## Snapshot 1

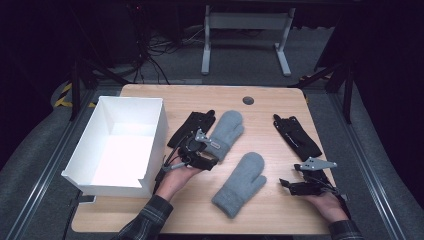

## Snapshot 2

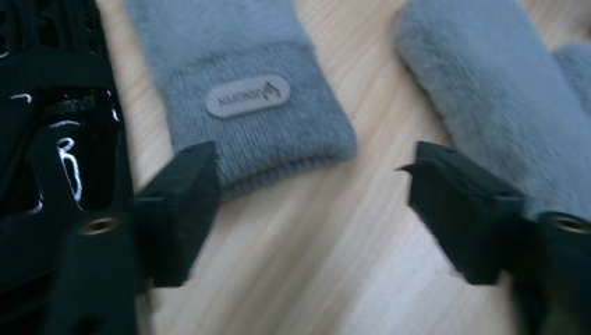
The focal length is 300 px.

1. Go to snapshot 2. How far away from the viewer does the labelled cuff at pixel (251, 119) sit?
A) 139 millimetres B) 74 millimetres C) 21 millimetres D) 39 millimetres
A
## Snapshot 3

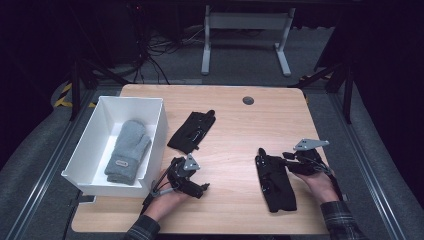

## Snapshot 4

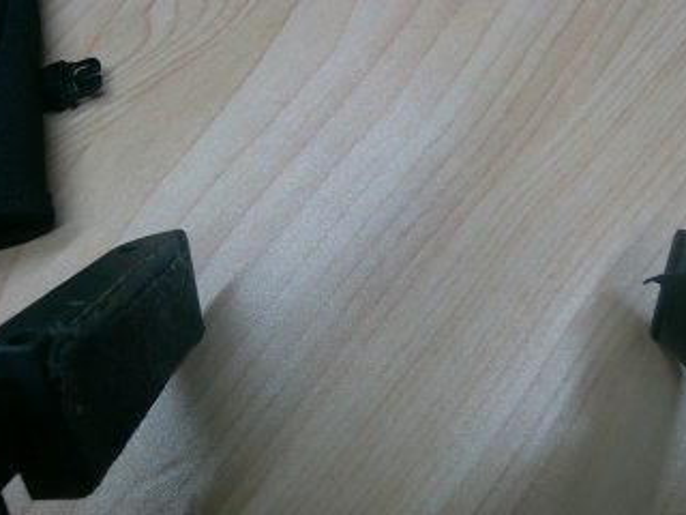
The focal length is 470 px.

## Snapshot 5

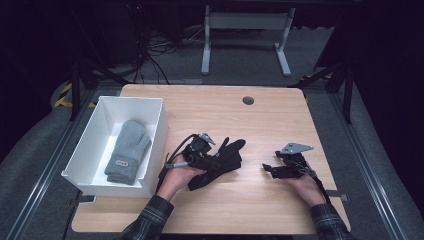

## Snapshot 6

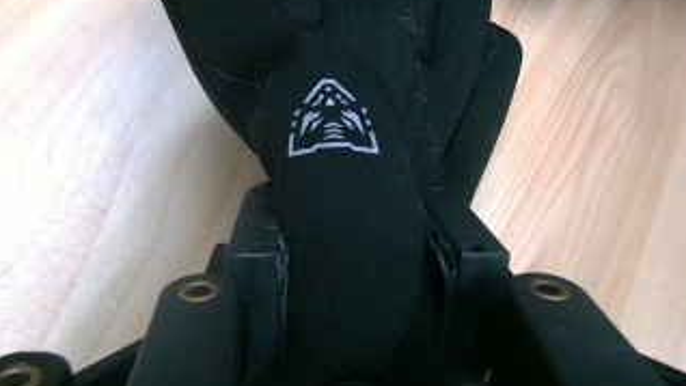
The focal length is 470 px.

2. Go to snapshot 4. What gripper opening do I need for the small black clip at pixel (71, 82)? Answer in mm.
13 millimetres
